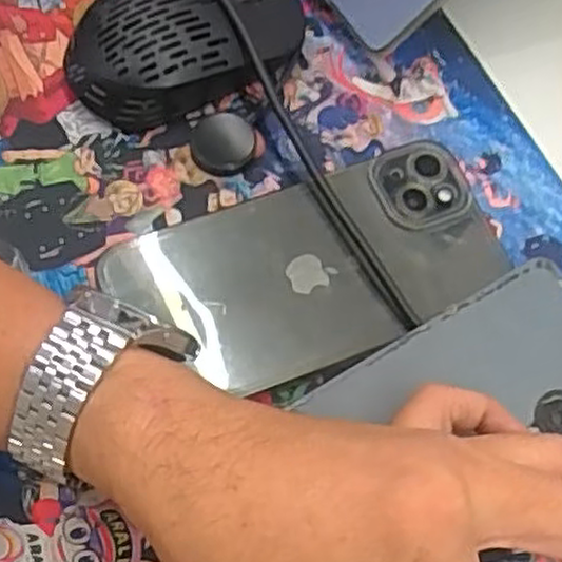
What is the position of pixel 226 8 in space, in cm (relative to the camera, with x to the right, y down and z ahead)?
(-2.5, -11.3, 35.3)

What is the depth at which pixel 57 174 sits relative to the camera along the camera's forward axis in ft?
1.12

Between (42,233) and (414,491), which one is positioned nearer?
(414,491)

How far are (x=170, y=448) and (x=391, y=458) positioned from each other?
0.06 meters

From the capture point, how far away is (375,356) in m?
0.31

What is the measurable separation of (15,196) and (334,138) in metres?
0.14

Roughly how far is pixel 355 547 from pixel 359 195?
0.580 feet

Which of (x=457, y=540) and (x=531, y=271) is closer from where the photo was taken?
(x=457, y=540)

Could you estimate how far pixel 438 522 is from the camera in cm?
20.6

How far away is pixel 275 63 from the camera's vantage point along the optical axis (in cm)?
36.8

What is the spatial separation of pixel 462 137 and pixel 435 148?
1.02 inches

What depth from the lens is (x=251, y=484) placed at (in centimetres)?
21.5

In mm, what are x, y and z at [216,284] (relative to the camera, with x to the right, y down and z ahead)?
(-27, 2, 323)

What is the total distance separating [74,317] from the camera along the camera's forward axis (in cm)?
24.3

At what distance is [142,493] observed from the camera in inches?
8.72

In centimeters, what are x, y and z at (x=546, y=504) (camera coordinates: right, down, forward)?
(7.5, 6.4, 23.0)

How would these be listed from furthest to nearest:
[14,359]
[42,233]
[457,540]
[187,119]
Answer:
[187,119]
[42,233]
[14,359]
[457,540]

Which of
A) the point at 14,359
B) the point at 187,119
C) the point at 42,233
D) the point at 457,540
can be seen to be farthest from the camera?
the point at 187,119

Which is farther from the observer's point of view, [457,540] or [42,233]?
[42,233]

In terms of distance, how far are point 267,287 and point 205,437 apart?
11.2 cm

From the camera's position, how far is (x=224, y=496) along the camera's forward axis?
0.21 metres

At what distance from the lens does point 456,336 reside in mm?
318
